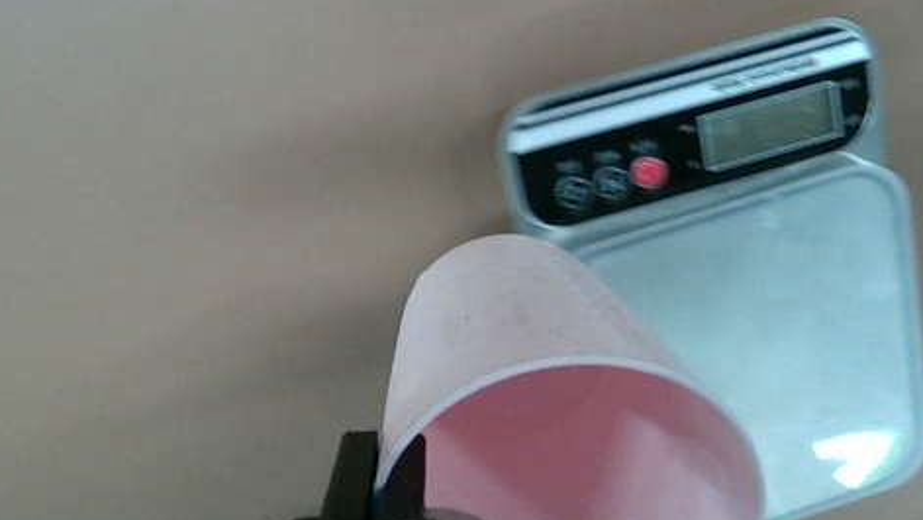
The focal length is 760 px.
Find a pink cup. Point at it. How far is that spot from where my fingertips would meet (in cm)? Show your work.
Where the fingertips would meet: at (381, 480), depth ≈ 16.4 cm
Pink cup: at (571, 440), depth ≈ 20.0 cm
Ahead = object depth − fingertip depth = 20.0 − 16.4 = 3.6 cm
Right of the fingertips ≈ 4.8 cm
Down from the fingertips ≈ 0.3 cm
Total distance = √(ahead² + right² + down²) = √(3.6² + 4.8² + 0.3²) = 6.0 cm
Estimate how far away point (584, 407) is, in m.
0.20
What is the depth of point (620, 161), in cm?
28.2
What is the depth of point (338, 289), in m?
0.30
